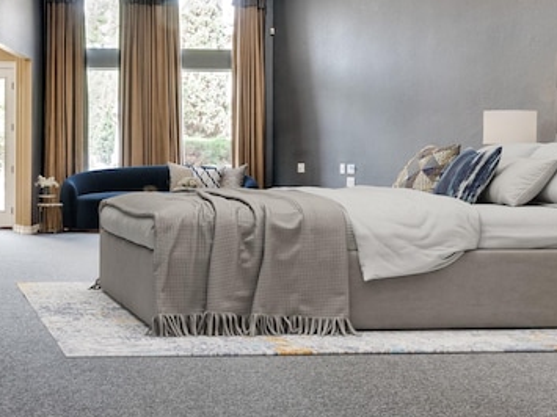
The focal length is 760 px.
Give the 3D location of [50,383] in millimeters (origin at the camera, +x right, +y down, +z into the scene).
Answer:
(-787, 603, 2643)

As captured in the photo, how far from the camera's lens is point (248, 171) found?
337 inches

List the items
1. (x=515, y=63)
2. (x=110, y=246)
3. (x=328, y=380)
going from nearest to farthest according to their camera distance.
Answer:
(x=328, y=380)
(x=110, y=246)
(x=515, y=63)

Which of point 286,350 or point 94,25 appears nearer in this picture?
point 286,350

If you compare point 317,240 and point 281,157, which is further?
point 281,157

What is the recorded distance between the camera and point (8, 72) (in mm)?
8742

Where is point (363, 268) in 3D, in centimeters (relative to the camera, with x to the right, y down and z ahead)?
(38, 27, 345)

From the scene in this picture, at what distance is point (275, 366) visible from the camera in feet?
9.62

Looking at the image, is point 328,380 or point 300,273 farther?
point 300,273

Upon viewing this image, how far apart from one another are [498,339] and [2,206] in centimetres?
692

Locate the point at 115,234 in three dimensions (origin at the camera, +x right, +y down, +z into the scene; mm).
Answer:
(-893, 141, 4146)

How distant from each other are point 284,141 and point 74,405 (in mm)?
6193

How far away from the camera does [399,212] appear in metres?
3.54

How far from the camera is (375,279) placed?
138 inches

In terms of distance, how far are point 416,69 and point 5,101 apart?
510cm

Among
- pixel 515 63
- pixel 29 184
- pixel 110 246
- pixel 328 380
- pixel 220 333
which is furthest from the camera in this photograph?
pixel 29 184

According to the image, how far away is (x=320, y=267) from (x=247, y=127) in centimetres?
529

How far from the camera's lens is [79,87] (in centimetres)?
842

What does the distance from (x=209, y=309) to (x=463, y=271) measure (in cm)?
117

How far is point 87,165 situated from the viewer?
8.55m

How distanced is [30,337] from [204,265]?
32.3 inches

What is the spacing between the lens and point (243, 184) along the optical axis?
26.4 ft

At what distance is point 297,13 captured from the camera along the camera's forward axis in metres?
8.03
